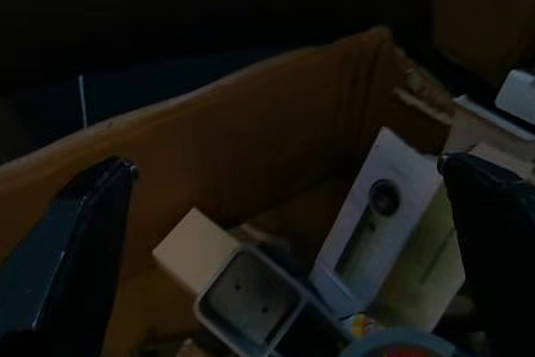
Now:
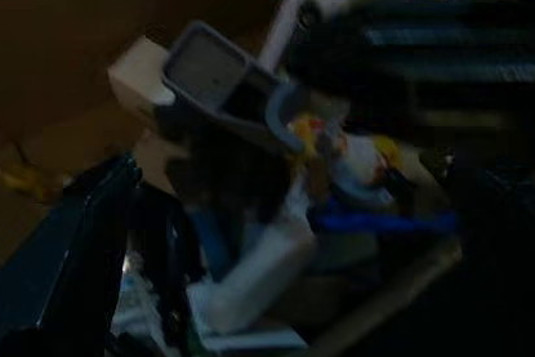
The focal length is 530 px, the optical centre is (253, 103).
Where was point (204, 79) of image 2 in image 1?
[250, 313]
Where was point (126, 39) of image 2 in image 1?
[176, 212]
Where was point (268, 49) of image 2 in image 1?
[337, 230]
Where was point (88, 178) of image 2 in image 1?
on the gripper
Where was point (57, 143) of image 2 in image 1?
hidden
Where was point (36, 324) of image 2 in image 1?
on the gripper
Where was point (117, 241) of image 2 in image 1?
on the gripper
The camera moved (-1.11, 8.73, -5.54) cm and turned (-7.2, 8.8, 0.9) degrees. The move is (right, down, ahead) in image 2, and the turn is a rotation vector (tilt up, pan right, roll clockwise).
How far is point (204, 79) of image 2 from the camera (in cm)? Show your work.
In image 1: (250, 313)
Lens distortion: small
With the camera's turn undone = (250, 313) rotated by (7.2, -8.8, -0.9) degrees = (172, 242)
Parallax in y = 242 − 79 = 163 px
Pixels from centre = 242 − 103 = 139 px
Depth = (focal length × move down − pixels from centre × move ahead) ÷ parallax = (530 × 8.73 − 139 × (-5.54)) ÷ 163 = (4626.9 − (-770.06)) ÷ 163 = 5396.96 ÷ 163 = 33.1 cm
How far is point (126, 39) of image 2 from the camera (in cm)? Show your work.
In image 1: (176, 212)
Lens distortion: small
With the camera's turn undone = (176, 212) rotated by (7.2, -8.8, -0.9) degrees = (94, 148)
Parallax in y = 148 − 39 = 109 px
Pixels from centre = 148 − 103 = 45 px
Depth = (focal length × move down − pixels from centre × move ahead) ÷ parallax = (530 × 8.73 − 45 × (-5.54)) ÷ 109 = (4626.9 − (-249.3)) ÷ 109 = 4876.2 ÷ 109 = 44.7 cm
